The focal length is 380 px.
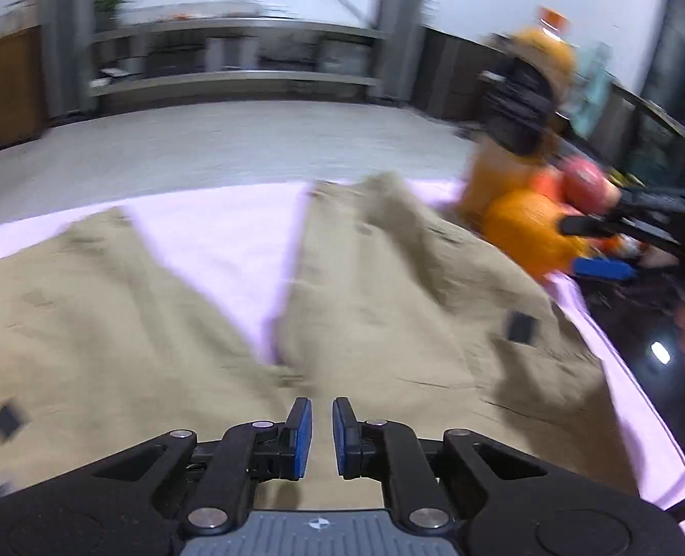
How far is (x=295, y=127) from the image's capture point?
1.665 metres

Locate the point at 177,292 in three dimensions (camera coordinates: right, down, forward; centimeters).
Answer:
(-12.3, 0.9, 26.5)

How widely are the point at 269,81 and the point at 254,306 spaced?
6.937 feet

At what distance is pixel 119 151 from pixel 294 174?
75.3 centimetres

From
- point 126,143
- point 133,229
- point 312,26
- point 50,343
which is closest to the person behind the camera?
point 50,343

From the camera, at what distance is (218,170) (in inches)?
49.17

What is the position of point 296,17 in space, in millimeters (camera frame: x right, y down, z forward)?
(-235, -1525, 1807)

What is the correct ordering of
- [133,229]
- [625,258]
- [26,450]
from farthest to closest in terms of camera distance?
[625,258]
[133,229]
[26,450]

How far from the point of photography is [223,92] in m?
1.952

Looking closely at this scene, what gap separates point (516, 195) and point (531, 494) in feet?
1.188

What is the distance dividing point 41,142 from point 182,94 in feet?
2.768

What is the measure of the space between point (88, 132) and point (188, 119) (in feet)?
1.677

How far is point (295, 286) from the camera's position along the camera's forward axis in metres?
0.289

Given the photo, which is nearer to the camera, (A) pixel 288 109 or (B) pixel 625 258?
(B) pixel 625 258

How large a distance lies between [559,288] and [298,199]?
0.310 metres

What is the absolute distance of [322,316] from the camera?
25.9 centimetres

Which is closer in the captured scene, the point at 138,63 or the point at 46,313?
the point at 46,313

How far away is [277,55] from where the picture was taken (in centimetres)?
191.9

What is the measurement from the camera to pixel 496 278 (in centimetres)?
30.7

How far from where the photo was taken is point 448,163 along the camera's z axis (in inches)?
65.93

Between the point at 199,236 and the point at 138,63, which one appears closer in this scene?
the point at 199,236

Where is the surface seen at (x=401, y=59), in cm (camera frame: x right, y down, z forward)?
(37.6, -135.0, 203.5)

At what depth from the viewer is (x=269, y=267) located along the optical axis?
31.6 cm
